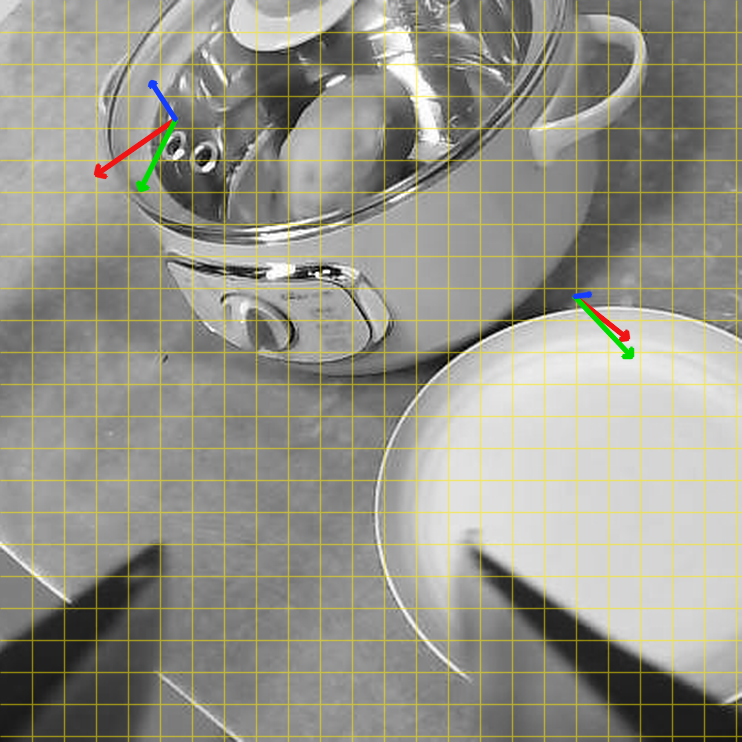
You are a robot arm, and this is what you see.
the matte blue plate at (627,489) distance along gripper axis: 23 cm
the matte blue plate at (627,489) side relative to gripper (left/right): right
